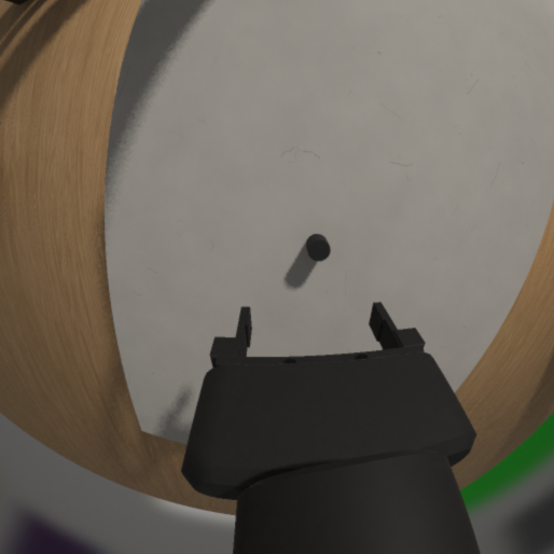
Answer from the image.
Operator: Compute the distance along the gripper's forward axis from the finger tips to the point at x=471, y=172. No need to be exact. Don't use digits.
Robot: nine centimetres
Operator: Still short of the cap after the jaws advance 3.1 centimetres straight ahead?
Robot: yep
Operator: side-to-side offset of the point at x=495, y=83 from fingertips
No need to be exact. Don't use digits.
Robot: right twenty-one centimetres
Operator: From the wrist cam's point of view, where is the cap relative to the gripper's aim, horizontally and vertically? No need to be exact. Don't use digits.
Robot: right one centimetre, up two centimetres
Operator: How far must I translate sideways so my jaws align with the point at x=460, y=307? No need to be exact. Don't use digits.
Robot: right twenty-one centimetres
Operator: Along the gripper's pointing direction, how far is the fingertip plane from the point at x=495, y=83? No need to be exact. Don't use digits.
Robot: nine centimetres
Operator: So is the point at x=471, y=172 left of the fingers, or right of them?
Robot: right
